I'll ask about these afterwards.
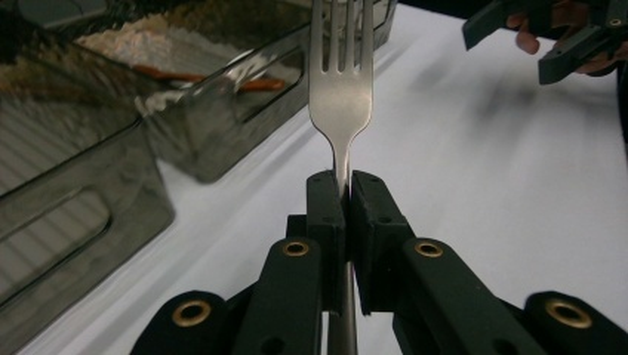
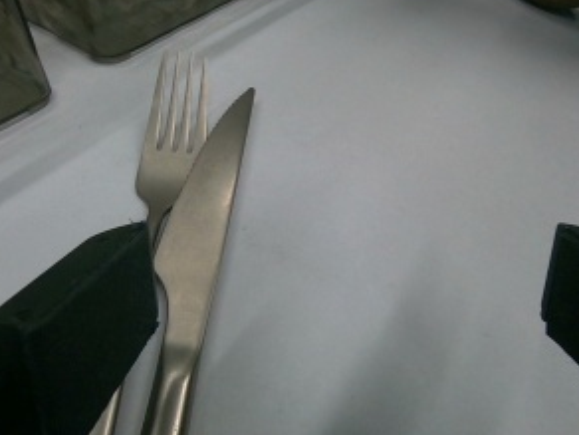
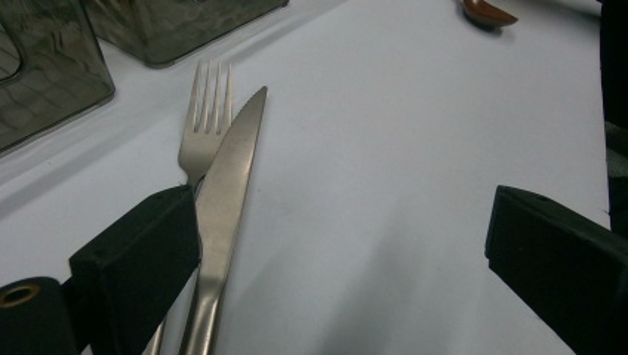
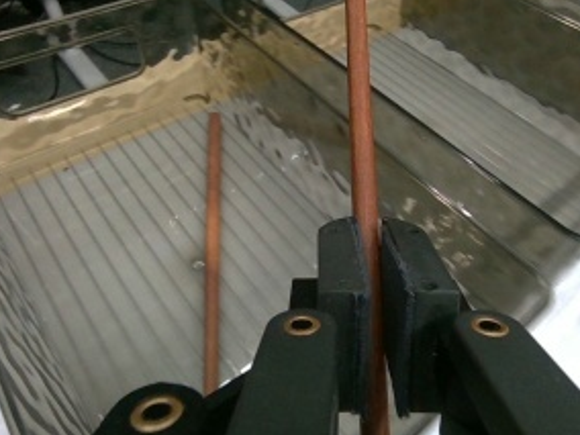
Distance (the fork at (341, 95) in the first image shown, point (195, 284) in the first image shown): 13.0 cm.
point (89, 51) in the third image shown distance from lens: 15.6 cm.
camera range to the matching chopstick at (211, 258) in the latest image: 23.6 cm.
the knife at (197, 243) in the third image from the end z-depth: 15.0 cm.
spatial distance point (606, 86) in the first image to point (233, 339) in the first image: 48.8 cm.
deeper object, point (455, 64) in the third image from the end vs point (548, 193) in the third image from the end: Point (455, 64) in the third image from the end.
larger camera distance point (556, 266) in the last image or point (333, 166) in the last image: Point (333, 166) in the last image.
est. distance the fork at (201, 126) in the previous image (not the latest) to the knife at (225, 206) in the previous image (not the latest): 5.4 cm.
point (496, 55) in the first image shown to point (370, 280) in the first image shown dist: 43.2 cm.
